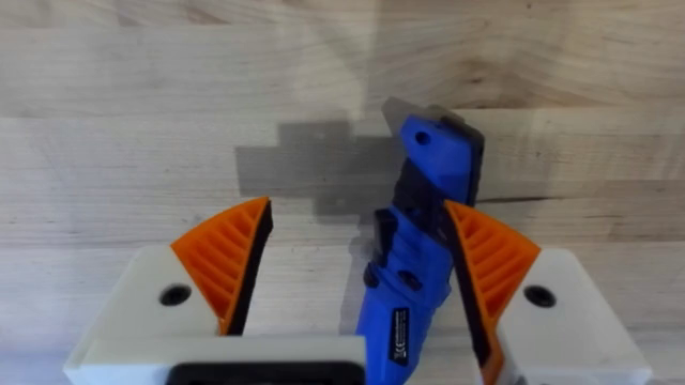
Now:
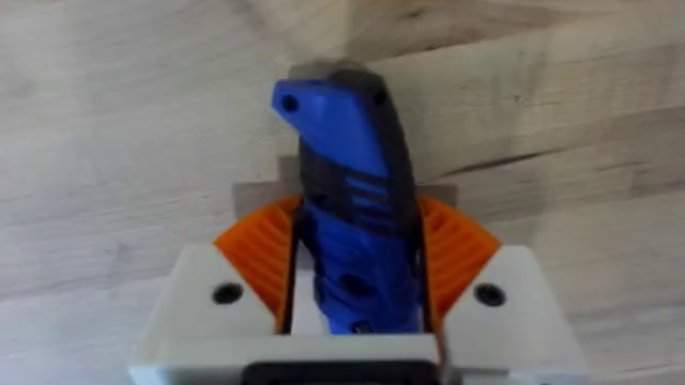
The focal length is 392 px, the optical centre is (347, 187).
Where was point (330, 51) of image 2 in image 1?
[406, 97]
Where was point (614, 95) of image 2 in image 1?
[610, 164]
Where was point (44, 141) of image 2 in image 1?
[157, 126]
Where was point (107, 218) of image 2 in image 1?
[191, 194]
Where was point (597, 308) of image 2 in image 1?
hidden
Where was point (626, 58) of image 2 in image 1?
[624, 139]
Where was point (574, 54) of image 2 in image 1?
[587, 129]
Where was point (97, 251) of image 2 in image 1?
[174, 219]
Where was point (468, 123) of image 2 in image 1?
[497, 166]
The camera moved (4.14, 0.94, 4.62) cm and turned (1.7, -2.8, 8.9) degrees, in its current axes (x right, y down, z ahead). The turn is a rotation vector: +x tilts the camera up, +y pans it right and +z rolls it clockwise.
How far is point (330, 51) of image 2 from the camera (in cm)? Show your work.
In image 1: (406, 97)
Lens distortion: small
Without the rotation = (406, 97) rotated by (-1.7, 2.8, -8.9) degrees = (411, 99)
Parallax in x = 411 - 330 = 81 px
Pixels from centre = 411 - 347 = 64 px
Depth = (focal length · move right - pixels from centre · move ahead) / parallax = (392 · 4.14 - 64 · 4.62) / 81 = (1622.88 - 295.68) / 81 = 1327.2 / 81 = 16.4 cm
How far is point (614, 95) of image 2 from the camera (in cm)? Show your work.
In image 1: (610, 164)
Lens distortion: small
Without the rotation = (610, 164) rotated by (-1.7, 2.8, -8.9) degrees = (632, 132)
Parallax in y = 132 - 95 = 37 px
Pixels from centre = 132 - 187 = -55 px
Depth = (focal length · move down - pixels from centre · move ahead) / parallax = (392 · 0.94 - (-55) · 4.62) / 37 = (368.48 - (-254.1)) / 37 = 622.58 / 37 = 16.8 cm
